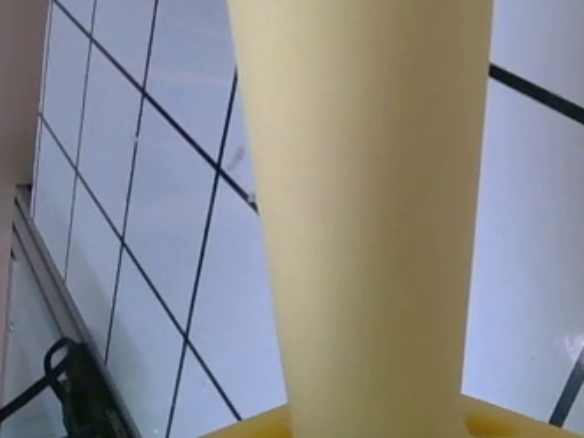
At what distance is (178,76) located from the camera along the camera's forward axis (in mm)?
366

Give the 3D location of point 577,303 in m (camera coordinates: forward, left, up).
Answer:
(0.174, -0.074, -0.022)

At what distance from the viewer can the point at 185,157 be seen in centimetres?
36.7

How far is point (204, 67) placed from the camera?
340mm

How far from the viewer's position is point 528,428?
77 millimetres

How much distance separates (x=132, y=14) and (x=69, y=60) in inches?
5.18

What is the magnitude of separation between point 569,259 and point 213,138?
202 millimetres

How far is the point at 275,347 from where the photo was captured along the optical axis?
1.000 feet

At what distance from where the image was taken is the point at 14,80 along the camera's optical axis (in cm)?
61.0

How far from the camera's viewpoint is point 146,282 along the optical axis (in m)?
0.423

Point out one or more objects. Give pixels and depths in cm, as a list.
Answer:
- paper (366, 97): 4.3 cm

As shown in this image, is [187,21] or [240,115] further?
[187,21]

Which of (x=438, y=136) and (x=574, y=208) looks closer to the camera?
(x=438, y=136)

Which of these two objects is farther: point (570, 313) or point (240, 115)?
point (240, 115)

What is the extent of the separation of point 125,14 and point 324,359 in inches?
16.03

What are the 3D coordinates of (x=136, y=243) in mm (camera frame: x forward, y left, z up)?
(433, 93, -14)

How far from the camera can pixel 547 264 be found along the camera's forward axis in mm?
181

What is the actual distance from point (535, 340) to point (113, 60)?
0.344 m
